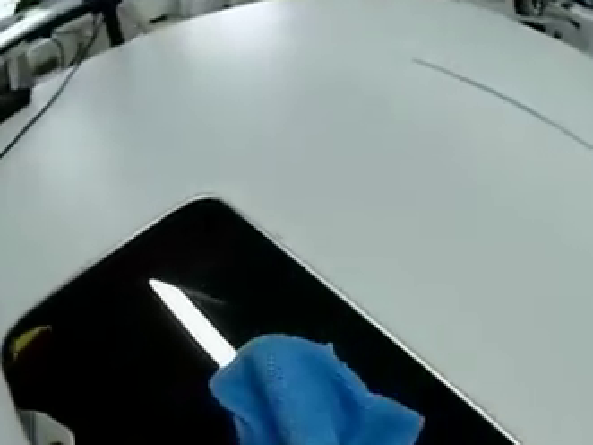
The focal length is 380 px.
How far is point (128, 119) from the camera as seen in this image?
0.332 meters

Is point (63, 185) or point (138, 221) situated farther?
point (63, 185)

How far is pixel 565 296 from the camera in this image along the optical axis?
17.0cm

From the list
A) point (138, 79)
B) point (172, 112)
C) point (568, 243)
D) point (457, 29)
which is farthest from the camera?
point (457, 29)

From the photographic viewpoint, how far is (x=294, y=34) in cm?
50.2

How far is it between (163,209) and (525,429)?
0.230m

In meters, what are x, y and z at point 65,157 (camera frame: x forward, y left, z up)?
(0.297, 0.208, 0.070)

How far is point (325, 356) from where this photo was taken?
0.405 feet

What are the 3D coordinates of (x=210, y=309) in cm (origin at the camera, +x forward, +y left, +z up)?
(16.7, 4.0, -3.9)

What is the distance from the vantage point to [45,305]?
0.172 meters

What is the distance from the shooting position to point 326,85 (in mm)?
353

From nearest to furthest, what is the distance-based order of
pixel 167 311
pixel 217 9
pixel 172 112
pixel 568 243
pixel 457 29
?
pixel 167 311 < pixel 568 243 < pixel 172 112 < pixel 457 29 < pixel 217 9

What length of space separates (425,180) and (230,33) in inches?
17.27

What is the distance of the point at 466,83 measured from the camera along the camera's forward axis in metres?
0.377

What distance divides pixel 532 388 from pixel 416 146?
0.189 m

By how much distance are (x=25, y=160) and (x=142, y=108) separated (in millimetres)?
130

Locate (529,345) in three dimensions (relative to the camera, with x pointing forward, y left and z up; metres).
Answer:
(0.150, -0.113, -0.053)

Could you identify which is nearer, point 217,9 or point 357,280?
point 357,280

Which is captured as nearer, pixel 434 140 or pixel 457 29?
pixel 434 140

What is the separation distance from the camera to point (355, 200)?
0.224 metres

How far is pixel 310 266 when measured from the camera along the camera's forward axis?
188 mm

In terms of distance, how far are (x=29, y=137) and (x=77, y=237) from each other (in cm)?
24.1

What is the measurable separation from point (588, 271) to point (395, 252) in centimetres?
12.9
